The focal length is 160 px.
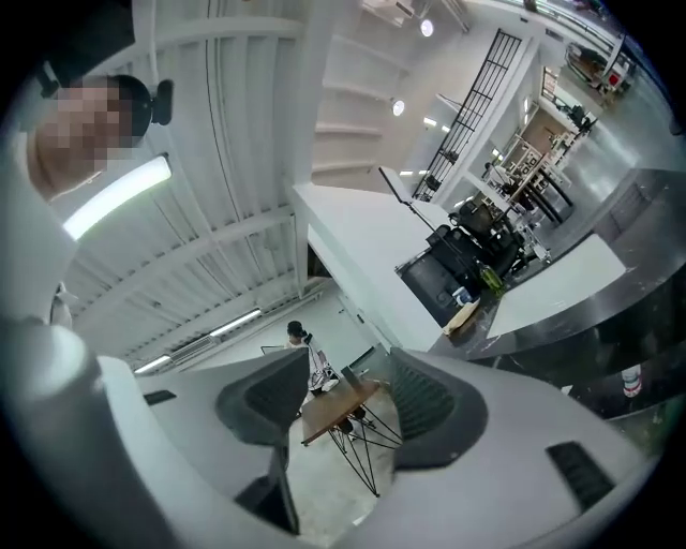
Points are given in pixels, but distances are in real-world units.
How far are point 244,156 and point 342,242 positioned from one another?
140.0 cm

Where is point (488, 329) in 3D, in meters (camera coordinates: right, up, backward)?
(0.495, -0.205, -0.431)

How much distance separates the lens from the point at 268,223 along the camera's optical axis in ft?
6.56

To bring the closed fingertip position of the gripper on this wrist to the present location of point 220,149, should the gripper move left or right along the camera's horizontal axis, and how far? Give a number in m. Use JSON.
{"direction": "left", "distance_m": 1.197}

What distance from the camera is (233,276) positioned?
106.99 inches

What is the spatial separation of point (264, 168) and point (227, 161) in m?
0.42

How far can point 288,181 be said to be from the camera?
1.72 m

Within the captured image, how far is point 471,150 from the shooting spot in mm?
3223

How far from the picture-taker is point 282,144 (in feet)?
4.64

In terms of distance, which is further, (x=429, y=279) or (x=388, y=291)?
(x=429, y=279)

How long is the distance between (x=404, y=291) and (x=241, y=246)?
242.9 cm

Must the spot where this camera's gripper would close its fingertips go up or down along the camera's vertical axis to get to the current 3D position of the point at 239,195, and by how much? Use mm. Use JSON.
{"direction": "up", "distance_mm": 954}

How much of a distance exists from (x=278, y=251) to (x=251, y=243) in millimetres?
605

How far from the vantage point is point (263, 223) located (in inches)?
76.76

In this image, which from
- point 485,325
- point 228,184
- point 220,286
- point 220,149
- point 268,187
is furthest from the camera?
point 220,286

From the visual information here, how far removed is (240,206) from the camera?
5.761 ft

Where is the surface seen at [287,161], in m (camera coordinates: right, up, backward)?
(-0.620, 1.189, -1.512)

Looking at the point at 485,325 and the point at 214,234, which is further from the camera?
the point at 214,234

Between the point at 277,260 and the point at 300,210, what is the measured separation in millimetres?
1660

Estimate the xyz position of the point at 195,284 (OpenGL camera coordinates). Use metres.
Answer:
(-2.634, -0.250, -2.252)

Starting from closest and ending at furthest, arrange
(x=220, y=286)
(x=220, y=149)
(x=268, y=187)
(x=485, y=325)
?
(x=485, y=325) < (x=220, y=149) < (x=268, y=187) < (x=220, y=286)

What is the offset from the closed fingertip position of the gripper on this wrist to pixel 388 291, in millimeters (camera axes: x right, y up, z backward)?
(342, -105, -1103)

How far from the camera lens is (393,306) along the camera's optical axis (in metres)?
1.14

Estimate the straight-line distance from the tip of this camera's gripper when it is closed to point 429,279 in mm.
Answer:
1655

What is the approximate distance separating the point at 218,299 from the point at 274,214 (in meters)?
2.42

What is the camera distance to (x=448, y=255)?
5.332 feet

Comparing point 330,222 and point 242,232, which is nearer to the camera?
point 330,222
